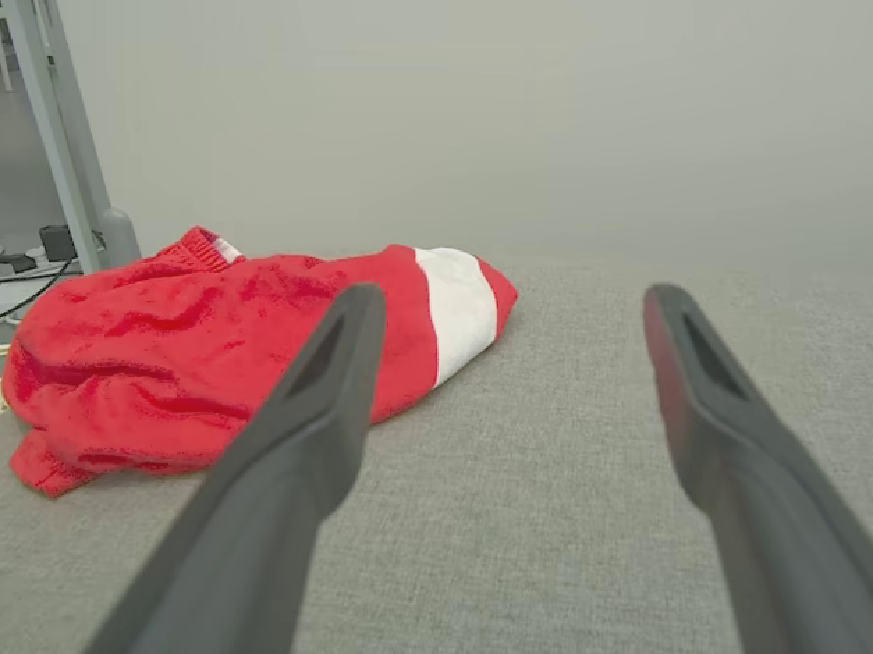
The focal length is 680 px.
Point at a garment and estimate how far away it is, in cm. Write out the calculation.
Position in the image: (155, 348)
Endpoints: (6, 399), (493, 269)
Span in the image = √((493 - 6)² + (399 - 269)²) = 504 px
Physical span ≈ 25.2 cm
Depth = focal length · physical span / span in the image = 680 · 25.2 / 504 = 34.0 cm
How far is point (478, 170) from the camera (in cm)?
77.7
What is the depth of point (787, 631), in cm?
6.0
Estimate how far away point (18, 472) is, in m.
0.29
